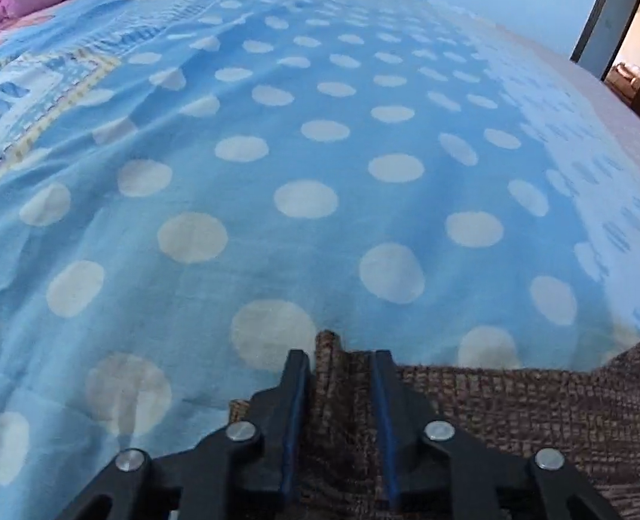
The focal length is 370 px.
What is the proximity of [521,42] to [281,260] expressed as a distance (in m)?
0.933

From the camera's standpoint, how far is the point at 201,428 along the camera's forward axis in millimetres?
105

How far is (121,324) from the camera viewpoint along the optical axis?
4.80 inches

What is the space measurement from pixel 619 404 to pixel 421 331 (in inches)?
3.79

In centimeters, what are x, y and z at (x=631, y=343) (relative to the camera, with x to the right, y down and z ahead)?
(17.2, 4.6, 14.4)

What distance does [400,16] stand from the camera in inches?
20.59

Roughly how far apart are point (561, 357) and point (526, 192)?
0.119 meters

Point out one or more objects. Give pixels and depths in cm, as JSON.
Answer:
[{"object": "bedspread", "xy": [224, 174], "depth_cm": 18.4}]

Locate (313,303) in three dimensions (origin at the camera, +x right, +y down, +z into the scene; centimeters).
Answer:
(-0.3, 1.7, 14.1)

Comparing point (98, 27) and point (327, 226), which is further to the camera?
point (98, 27)

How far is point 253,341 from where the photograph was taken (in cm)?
12.8

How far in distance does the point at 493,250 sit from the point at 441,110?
0.493 feet

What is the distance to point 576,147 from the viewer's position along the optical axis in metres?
0.293

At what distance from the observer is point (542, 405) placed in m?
0.108

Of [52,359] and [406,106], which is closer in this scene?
[52,359]

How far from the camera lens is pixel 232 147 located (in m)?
0.199

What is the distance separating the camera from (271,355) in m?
0.125
